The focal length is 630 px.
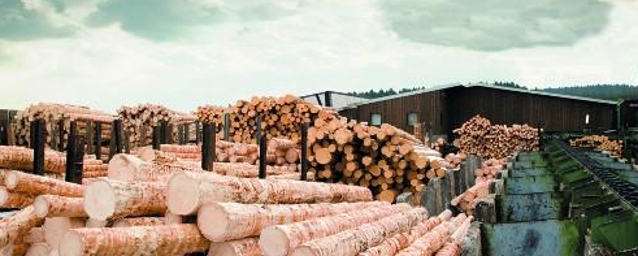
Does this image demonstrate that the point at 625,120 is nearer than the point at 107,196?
No

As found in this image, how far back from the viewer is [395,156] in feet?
41.2

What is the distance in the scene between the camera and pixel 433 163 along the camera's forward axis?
12.9m

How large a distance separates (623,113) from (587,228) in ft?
95.8

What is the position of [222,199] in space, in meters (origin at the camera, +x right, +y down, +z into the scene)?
(-0.71, 0.53, 4.59)

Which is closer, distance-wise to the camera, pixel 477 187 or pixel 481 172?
pixel 477 187

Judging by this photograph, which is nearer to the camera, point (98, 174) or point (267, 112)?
point (98, 174)

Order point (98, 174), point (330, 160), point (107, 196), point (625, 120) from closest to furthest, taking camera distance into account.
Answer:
point (107, 196) < point (98, 174) < point (330, 160) < point (625, 120)

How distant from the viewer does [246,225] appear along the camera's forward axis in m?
4.36

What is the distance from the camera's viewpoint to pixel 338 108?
1560 inches

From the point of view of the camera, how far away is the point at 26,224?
4.87m

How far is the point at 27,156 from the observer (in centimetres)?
811

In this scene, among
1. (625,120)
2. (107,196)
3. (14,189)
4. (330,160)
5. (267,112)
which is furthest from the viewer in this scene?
(625,120)

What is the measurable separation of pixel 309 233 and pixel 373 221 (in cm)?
185

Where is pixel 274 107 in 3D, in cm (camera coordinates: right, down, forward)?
(-124, -59, 1755)

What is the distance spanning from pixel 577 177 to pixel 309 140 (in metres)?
5.36

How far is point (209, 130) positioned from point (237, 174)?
3.57 meters

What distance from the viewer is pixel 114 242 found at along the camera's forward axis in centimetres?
390

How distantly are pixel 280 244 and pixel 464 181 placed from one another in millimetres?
11537

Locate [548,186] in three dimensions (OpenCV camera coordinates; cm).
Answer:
(333, 85, 919)

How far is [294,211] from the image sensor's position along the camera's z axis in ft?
17.5

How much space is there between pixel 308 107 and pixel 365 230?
39.9 feet

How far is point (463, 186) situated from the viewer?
48.7 feet
